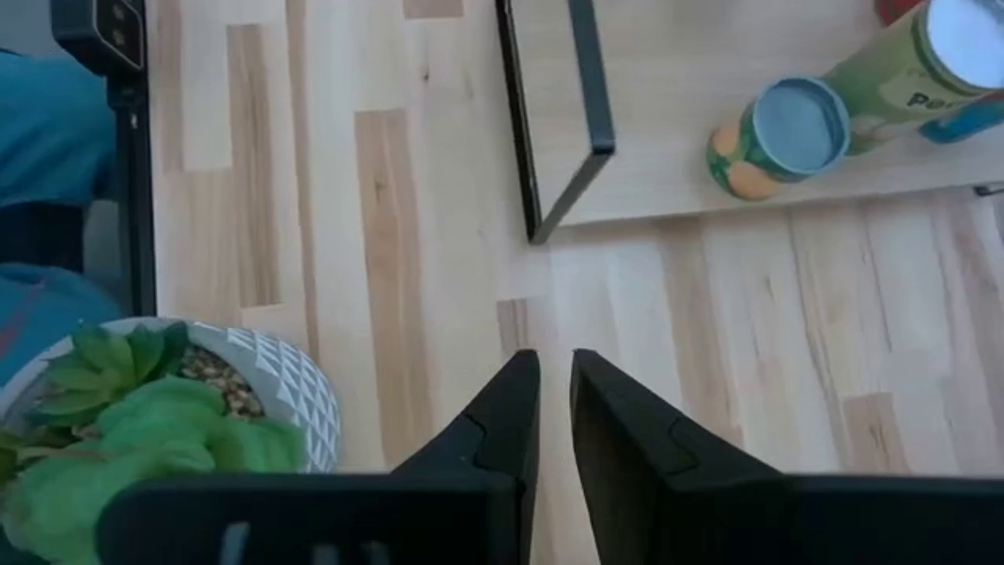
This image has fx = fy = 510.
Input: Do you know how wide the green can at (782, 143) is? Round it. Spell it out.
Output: Six centimetres.
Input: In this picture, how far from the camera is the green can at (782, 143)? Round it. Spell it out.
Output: Thirty-one centimetres.
